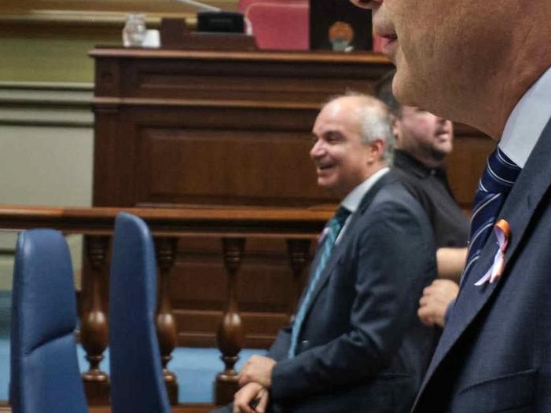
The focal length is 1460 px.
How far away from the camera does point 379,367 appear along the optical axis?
3704mm

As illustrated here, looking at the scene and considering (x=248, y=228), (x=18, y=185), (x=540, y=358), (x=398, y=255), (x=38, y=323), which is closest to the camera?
(x=540, y=358)

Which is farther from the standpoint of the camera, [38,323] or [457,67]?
[38,323]

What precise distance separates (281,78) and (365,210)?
10.00 ft

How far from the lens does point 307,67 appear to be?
6.82 m

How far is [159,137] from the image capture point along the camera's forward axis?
6834mm

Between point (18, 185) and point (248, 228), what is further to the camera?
point (18, 185)

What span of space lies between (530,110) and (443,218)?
3312 millimetres

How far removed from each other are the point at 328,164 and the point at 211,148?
268cm

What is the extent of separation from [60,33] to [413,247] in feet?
19.2

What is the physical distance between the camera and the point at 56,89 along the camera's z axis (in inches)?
361

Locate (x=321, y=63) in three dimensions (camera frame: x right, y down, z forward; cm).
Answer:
(21, -66, 684)

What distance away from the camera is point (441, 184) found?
4666 millimetres

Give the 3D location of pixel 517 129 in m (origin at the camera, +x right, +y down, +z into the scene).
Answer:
(0.17, -0.06, 1.07)

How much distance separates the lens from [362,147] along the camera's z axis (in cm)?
412

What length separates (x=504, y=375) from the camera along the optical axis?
36.5 inches

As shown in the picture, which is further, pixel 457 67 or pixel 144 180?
pixel 144 180

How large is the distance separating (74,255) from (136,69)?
8.43 ft

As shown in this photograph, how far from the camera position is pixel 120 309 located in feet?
10.1

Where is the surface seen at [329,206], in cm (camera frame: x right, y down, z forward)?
(22, 0, 610)

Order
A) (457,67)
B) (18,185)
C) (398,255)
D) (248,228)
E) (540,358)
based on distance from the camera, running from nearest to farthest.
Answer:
1. (540,358)
2. (457,67)
3. (398,255)
4. (248,228)
5. (18,185)

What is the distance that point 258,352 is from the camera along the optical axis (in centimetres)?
643

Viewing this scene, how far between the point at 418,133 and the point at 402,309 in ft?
2.91
